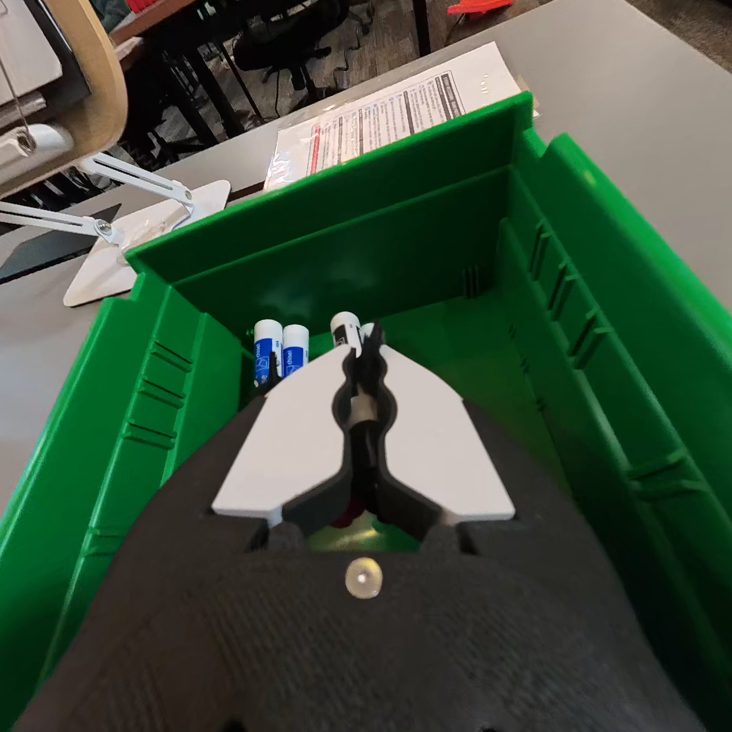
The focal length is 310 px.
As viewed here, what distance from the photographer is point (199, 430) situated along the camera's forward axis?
179 mm

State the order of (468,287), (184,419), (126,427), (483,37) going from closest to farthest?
(126,427)
(184,419)
(468,287)
(483,37)

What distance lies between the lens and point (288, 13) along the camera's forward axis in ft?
5.100

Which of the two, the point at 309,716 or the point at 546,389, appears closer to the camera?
the point at 309,716

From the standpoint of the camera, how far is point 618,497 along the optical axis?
0.347 ft

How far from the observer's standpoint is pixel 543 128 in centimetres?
26.5

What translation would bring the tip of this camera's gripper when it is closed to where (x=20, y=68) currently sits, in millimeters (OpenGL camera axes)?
(-214, 178, -45)

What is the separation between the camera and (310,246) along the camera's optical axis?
172 millimetres

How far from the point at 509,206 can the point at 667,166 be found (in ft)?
0.503

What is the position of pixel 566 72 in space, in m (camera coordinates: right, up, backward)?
(0.190, 0.278, -0.290)

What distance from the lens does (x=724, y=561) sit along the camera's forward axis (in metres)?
0.071

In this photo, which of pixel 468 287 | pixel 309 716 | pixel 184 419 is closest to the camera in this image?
pixel 309 716

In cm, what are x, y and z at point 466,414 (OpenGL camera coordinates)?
(3.0, -1.5, -9.1)

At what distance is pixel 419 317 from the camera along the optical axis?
21.2 centimetres

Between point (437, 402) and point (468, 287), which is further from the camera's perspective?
point (468, 287)

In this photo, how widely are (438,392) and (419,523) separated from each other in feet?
0.139

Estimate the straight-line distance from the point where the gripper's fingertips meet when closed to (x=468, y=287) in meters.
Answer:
0.097

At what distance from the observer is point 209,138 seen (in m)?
1.724

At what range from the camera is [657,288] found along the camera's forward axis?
7.7 cm

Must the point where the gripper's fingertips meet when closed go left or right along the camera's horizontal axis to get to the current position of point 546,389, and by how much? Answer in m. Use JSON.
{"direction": "right", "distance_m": 0.087}

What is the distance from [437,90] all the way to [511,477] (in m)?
0.442

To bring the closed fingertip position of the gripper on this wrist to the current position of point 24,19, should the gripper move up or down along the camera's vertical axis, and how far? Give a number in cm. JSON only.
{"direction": "up", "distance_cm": 19.5}

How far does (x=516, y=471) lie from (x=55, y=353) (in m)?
0.473

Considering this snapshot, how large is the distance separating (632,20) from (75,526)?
1.865ft

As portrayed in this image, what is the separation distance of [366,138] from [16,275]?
0.606 meters

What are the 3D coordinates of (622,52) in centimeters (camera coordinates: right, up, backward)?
(23.3, 28.5, -27.9)

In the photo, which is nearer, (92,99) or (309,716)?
(309,716)
